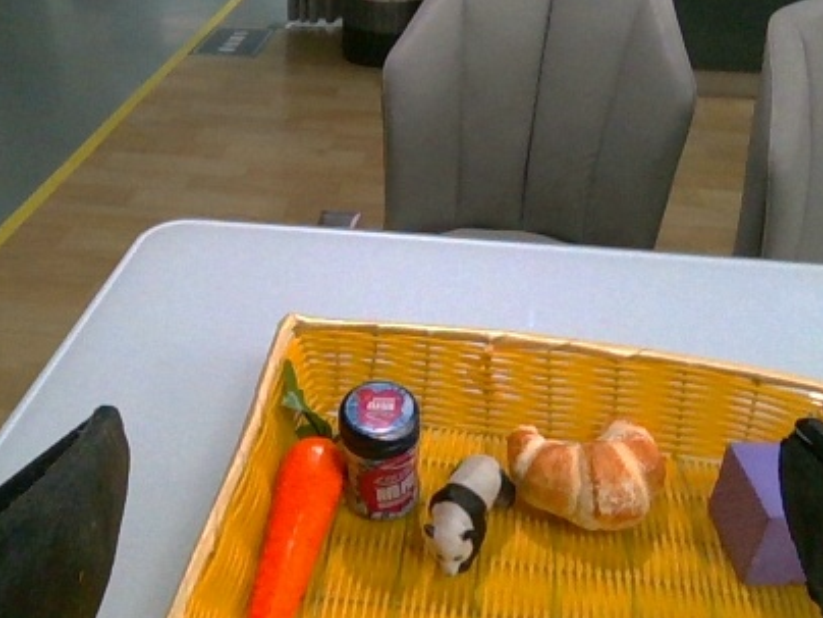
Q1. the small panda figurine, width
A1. Roughly 0.033 m.

